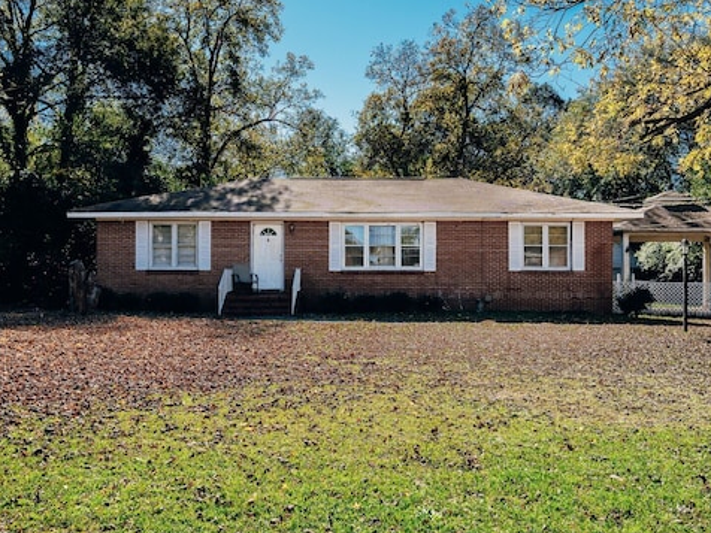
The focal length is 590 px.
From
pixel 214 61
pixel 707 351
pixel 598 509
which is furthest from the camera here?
pixel 214 61

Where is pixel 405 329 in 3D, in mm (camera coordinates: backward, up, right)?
(-13573, -1432, 1145)

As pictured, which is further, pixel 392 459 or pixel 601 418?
pixel 601 418

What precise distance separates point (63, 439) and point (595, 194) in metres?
36.1

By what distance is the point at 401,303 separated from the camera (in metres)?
17.5

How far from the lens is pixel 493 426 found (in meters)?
5.94

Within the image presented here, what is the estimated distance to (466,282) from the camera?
17985 mm

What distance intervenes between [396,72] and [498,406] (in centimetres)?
2877

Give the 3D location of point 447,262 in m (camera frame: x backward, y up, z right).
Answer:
(-18.02, 0.14, 2.79)

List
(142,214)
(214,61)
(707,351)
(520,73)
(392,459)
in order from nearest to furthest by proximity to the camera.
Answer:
1. (392,459)
2. (520,73)
3. (707,351)
4. (142,214)
5. (214,61)

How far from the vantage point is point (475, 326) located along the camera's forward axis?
1436cm

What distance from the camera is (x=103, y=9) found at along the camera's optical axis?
76.1 ft

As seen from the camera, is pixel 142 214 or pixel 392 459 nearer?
pixel 392 459

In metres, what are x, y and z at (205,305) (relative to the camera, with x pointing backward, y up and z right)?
(-18.09, -1.18, -4.57)

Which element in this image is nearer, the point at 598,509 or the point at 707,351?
the point at 598,509

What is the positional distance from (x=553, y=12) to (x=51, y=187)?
62.7 feet

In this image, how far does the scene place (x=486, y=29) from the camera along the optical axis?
30252 millimetres

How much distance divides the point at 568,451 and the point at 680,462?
0.88m

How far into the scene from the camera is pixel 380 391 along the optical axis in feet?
24.4

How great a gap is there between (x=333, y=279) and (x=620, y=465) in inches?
536

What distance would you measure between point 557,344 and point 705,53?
6188mm

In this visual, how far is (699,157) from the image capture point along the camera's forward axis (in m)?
11.9

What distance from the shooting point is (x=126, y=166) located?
2423cm
